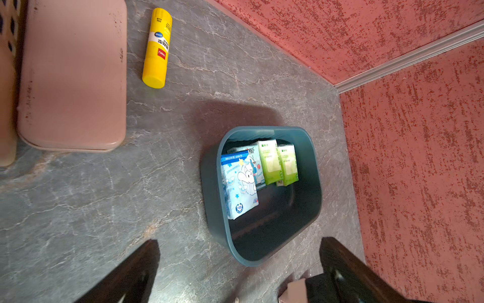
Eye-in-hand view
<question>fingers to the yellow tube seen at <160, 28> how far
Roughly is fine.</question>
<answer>I estimate 25 centimetres.</answer>
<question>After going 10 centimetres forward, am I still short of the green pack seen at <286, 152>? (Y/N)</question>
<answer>Y</answer>
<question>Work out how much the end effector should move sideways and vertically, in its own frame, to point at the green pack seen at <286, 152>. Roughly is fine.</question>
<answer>You'd move 9 centimetres right and 7 centimetres down.</answer>
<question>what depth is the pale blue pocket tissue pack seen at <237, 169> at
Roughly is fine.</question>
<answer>Somewhere near 22 centimetres.</answer>
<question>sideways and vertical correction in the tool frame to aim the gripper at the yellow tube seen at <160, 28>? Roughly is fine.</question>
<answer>It's 10 centimetres left and 12 centimetres up.</answer>
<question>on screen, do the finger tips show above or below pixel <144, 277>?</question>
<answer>In the picture, the finger tips are above pixel <144, 277>.</answer>
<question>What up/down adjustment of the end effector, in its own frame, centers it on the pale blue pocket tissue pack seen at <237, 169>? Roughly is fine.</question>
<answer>The gripper should go 3 centimetres down.</answer>
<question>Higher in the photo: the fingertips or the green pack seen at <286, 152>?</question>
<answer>The green pack seen at <286, 152> is higher in the photo.</answer>
